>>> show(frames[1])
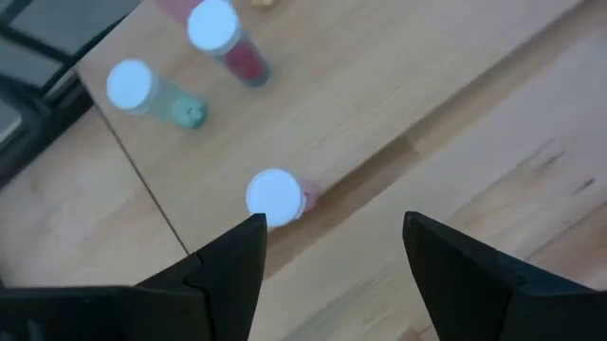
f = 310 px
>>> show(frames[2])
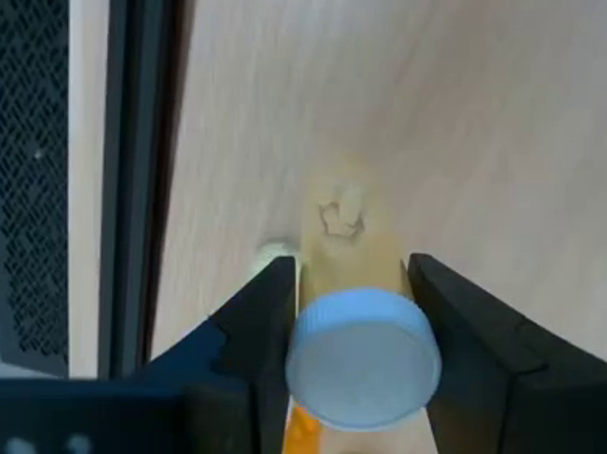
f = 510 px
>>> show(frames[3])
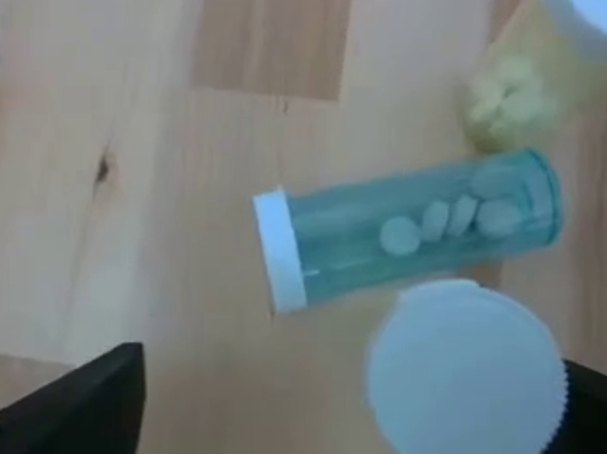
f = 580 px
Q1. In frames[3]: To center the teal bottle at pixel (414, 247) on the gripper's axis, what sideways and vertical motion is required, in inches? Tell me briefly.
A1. Roughly 0.9 inches to the right and 0.7 inches up.

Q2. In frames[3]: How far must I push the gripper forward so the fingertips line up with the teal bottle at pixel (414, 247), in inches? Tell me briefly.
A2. 0.9 inches in the pointing direction.

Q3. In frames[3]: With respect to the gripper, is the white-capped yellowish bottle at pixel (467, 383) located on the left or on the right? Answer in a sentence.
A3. I'd say right.

